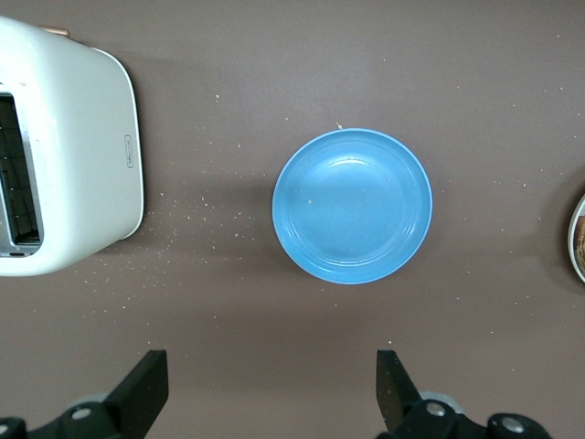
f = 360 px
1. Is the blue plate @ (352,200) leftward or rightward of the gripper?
Right!
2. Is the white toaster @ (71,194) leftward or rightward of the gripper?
Left!
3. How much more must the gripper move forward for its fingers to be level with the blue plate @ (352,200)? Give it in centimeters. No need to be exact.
30 centimeters in the pointing direction.
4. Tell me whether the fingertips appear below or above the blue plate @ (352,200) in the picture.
In the picture, the fingertips are below the blue plate @ (352,200).
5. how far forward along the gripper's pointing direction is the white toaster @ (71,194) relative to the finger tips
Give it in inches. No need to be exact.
It's 6 inches.
